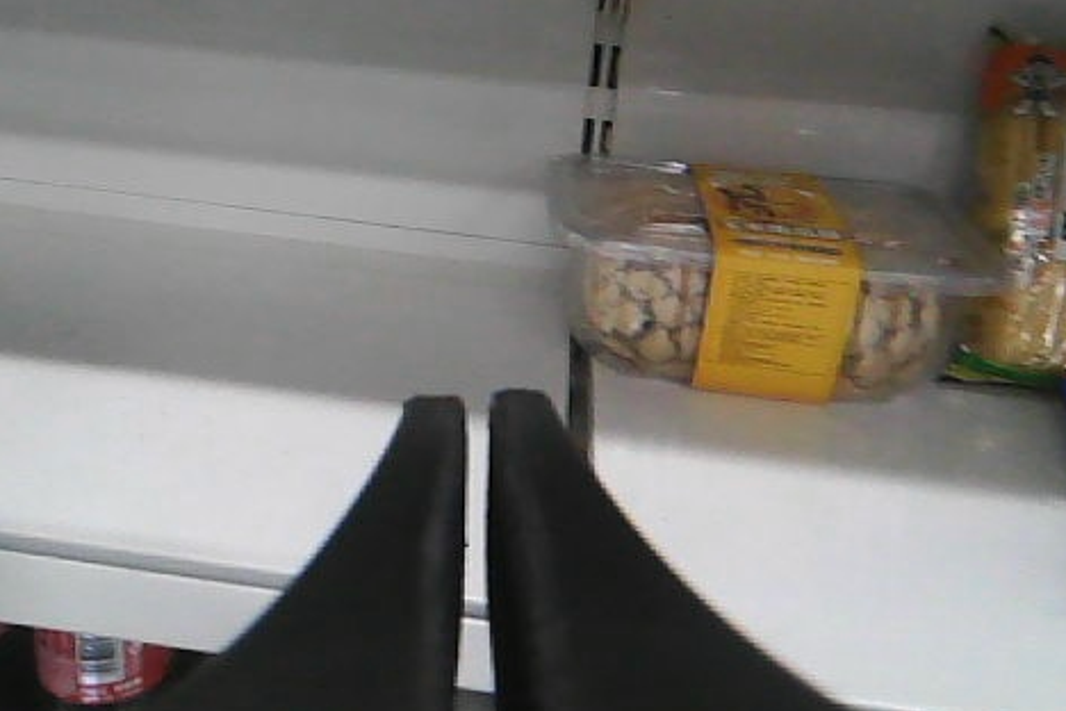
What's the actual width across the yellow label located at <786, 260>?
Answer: 73 millimeters.
